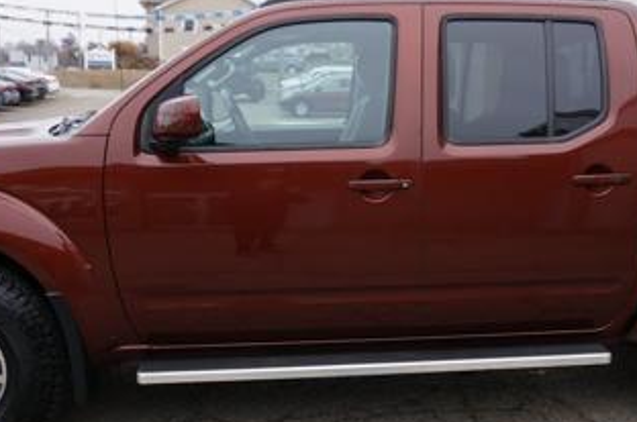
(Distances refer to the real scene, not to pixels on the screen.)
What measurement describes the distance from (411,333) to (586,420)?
98 centimetres

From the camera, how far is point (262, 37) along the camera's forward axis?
3650mm

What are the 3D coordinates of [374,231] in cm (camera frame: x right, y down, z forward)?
(23, 8, 354)

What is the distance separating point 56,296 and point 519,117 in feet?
6.65

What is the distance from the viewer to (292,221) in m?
3.52

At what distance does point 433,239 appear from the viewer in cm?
355

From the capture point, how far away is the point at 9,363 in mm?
3559

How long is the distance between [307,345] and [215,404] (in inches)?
31.0

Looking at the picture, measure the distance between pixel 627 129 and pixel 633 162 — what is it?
0.14 m

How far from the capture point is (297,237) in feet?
11.6

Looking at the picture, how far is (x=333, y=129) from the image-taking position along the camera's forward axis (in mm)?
3623

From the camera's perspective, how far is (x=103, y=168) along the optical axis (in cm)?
352

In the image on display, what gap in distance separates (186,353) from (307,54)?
4.42 ft

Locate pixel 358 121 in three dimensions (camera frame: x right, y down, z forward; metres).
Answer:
(0.17, -0.36, 3.62)

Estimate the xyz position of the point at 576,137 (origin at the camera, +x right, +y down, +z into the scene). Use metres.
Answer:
(1.08, -0.31, 3.60)

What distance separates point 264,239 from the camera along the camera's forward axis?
3529mm

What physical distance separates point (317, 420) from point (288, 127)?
137 cm

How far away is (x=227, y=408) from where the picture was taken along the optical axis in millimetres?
4171
